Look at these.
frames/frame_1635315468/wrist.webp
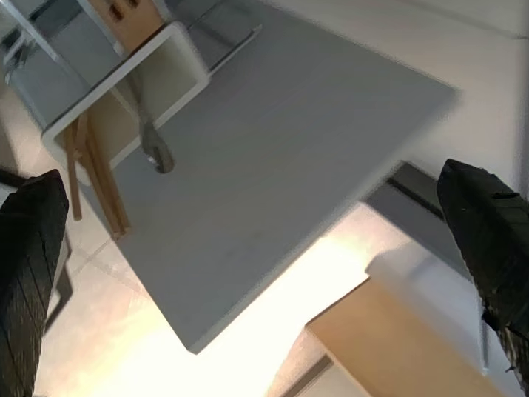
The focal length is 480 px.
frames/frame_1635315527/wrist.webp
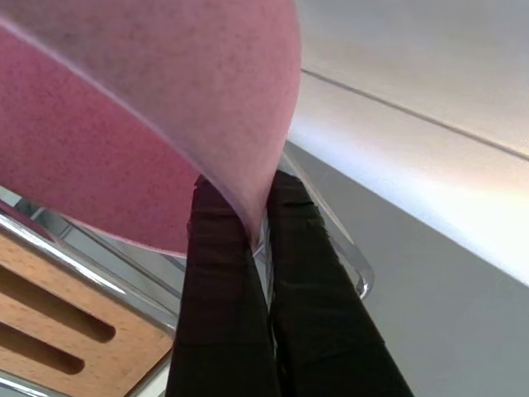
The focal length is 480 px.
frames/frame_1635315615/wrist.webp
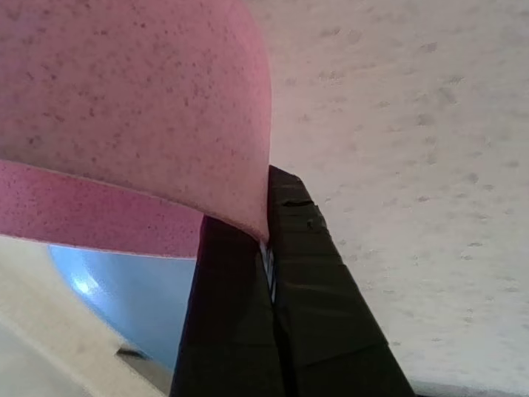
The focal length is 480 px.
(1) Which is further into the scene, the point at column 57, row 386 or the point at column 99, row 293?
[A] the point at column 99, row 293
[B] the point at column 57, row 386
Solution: [B]
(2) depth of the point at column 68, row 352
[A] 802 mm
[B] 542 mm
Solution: [B]
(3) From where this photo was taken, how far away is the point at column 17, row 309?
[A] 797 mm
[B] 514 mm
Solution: [B]
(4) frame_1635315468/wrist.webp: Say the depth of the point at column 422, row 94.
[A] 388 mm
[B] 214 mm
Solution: [A]
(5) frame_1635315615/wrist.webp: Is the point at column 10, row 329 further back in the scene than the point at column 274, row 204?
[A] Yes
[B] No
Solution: [A]
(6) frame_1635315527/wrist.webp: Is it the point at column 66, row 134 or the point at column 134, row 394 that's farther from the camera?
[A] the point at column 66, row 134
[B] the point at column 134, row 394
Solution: [B]
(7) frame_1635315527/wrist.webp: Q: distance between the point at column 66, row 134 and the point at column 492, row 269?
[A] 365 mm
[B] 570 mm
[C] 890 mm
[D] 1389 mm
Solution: [B]
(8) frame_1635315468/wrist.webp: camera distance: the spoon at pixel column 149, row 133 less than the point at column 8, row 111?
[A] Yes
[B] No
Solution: [A]
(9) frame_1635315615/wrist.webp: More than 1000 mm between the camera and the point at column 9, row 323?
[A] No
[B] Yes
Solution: [A]
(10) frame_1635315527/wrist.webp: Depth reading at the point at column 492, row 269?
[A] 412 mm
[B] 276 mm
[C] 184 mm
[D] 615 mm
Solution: [D]
